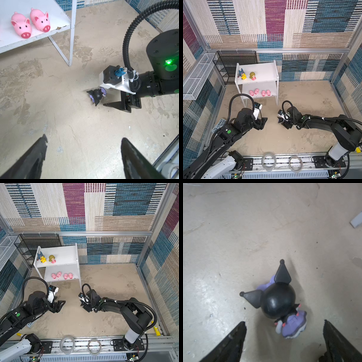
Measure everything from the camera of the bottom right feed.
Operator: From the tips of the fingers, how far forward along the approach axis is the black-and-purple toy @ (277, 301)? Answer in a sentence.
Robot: Only counting the approach direction, the black-and-purple toy @ (277, 301) is forward of the fingertip plane by 0.8 cm.
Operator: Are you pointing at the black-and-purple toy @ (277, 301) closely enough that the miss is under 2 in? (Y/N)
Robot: Y
